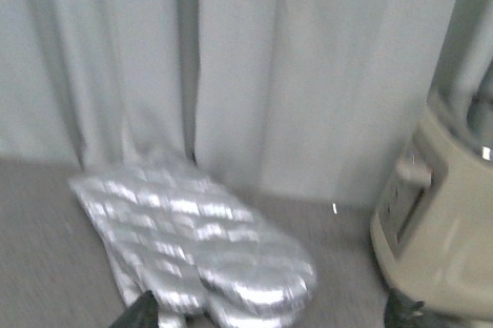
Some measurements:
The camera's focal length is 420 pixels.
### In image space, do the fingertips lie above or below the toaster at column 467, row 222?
Below

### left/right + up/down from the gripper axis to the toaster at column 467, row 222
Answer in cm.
19.3 cm to the right and 10.7 cm down

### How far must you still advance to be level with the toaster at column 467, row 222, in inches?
About 9.0 in

